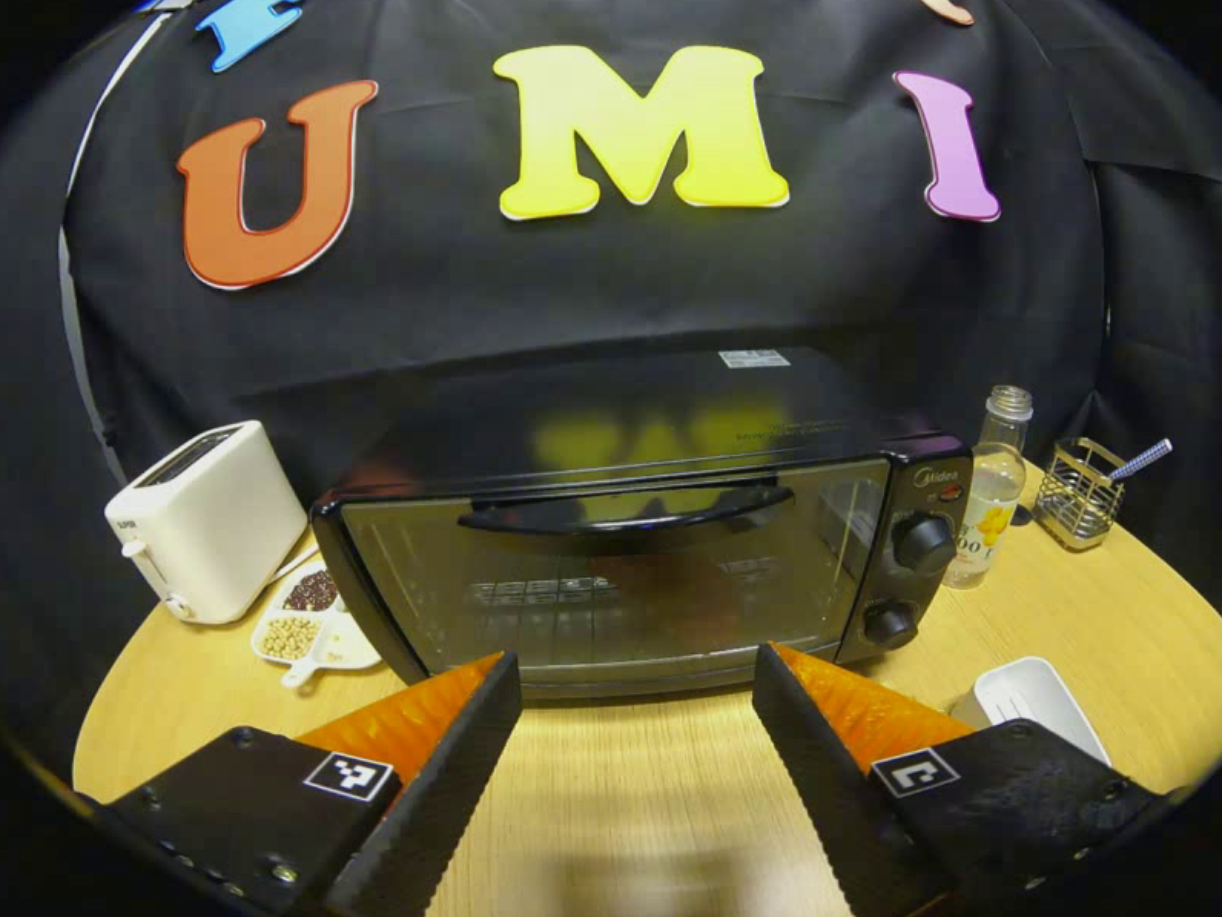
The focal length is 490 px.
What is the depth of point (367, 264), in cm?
42.5
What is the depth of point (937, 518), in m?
0.205
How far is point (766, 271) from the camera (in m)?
0.495
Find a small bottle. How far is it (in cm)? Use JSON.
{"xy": [997, 480], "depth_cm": 28.5}
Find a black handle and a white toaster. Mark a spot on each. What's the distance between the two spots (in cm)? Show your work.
Black handle: at (739, 510), depth ~ 18.1 cm
White toaster: at (226, 541), depth ~ 31.3 cm
Offset across the image ~ 41.2 cm
Depth offset = 31.3 - 18.1 = 13.2 cm
Total distance = sqrt(offset across the image**2 + depth offset**2) = sqrt(41.2**2 + 13.2**2) = 43.3 cm
